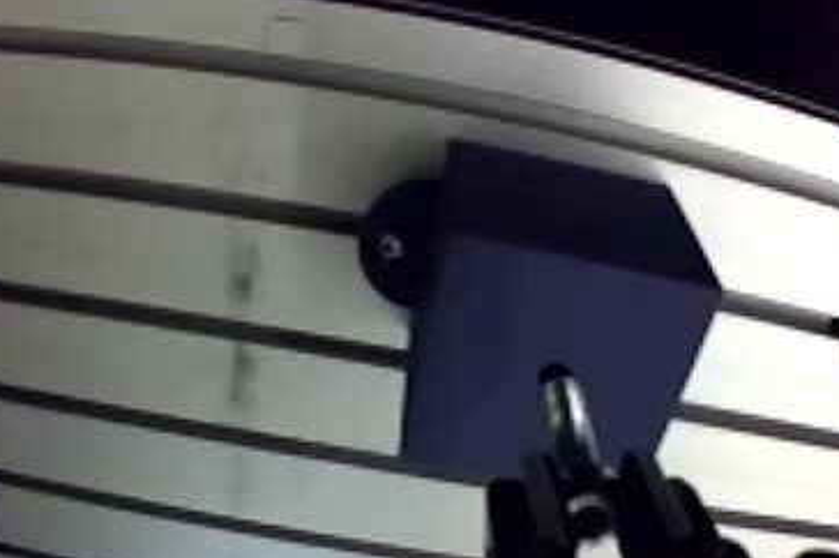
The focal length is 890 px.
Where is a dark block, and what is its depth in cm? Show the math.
Position in the image: (572, 284)
Edges: (420, 299), (693, 355)
Span in pixels = sqrt((693 - 420)**2 + (355 - 299)**2) = 279 px
Physical span ~ 7.6 cm
Distance = focal length * physical span / span in pixels = 890 * 7.6 / 279 = 24.2 cm
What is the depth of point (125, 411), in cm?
34.9
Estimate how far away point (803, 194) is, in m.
0.28
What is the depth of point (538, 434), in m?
0.25
